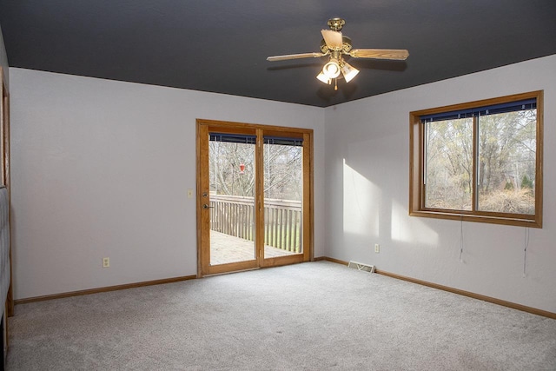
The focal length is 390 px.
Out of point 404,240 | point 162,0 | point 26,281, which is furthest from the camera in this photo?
point 404,240

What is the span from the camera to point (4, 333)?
2.65 meters

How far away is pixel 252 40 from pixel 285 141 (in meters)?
2.55

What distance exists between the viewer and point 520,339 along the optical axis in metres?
3.04

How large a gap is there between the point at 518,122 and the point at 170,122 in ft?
12.3

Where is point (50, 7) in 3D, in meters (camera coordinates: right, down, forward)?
(-1.45, -1.14, 2.50)

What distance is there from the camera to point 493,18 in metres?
2.69

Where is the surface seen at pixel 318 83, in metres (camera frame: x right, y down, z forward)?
(0.47, -1.18, 4.54)

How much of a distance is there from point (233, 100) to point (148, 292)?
256cm

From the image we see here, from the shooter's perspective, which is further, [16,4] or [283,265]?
[283,265]

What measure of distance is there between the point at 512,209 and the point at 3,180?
4548 millimetres

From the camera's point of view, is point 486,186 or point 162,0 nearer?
point 162,0

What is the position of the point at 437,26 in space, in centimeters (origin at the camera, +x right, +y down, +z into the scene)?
(115, -115, 283)

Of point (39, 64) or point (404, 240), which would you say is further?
point (404, 240)

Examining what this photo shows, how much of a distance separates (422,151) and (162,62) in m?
3.08

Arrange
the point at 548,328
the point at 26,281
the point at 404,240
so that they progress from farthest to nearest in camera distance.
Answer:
the point at 404,240 → the point at 26,281 → the point at 548,328

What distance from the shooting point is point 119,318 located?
11.4 feet

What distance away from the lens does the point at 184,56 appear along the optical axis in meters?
3.49

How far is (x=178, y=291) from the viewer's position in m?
4.27

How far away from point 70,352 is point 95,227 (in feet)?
5.54

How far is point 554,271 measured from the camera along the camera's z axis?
3.49 m

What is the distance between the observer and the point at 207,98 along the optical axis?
4914 millimetres

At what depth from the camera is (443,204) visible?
454 centimetres
